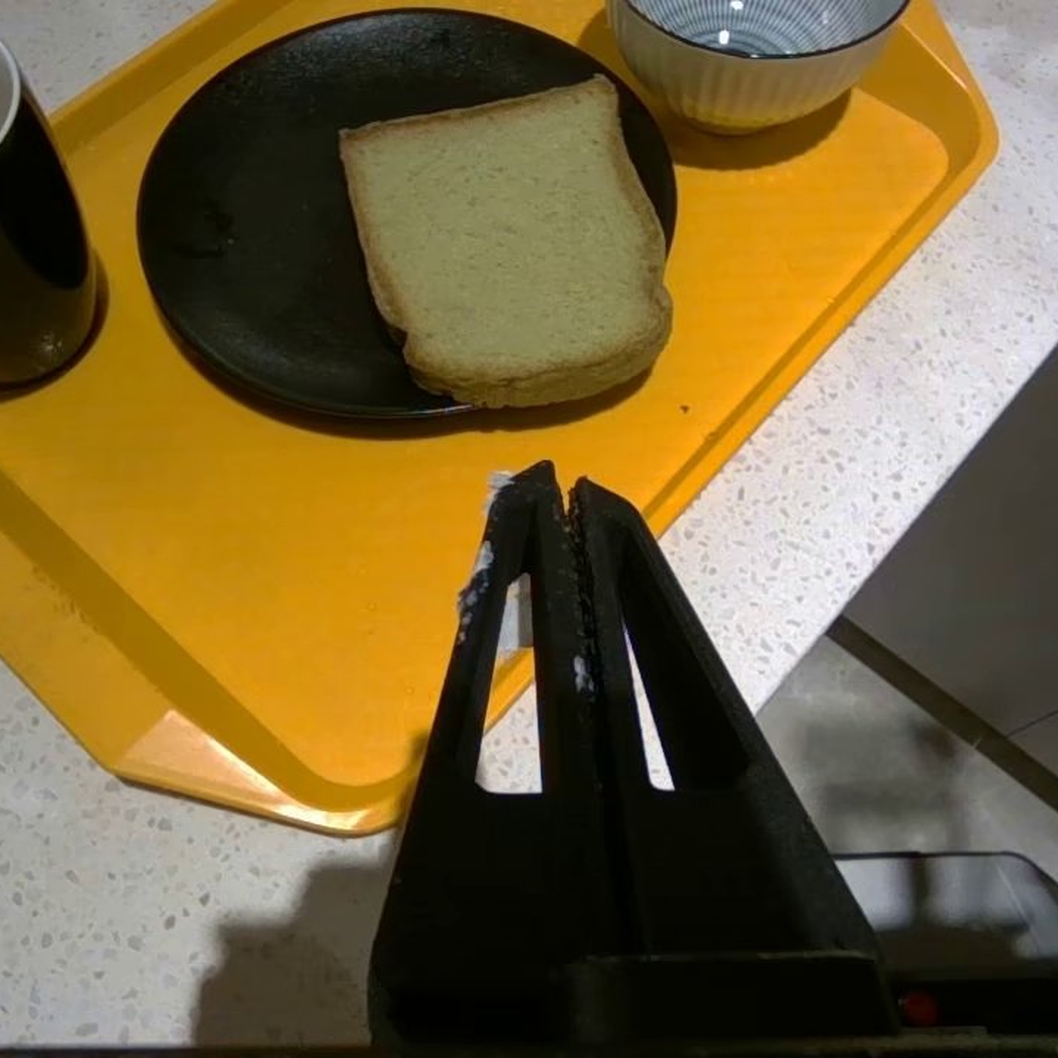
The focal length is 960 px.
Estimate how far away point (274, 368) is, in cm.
33.0
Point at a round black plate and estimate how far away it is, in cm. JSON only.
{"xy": [241, 250], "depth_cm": 36.0}
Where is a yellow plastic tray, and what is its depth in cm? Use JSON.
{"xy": [241, 616], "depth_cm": 30.8}
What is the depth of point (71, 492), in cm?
32.9
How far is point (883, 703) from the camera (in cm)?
114.6
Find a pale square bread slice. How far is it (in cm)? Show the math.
Location: (504, 241)
Endpoints: (369, 285), (659, 221)
Apparent span = √((659 - 369)² + (285 - 221)²) = 297 px
Real span ≈ 10.3 cm
Depth = focal length · real span / apparent span = 960 · 10.3 / 297 = 33.3 cm
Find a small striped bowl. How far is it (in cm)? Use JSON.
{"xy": [753, 60], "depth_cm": 33.2}
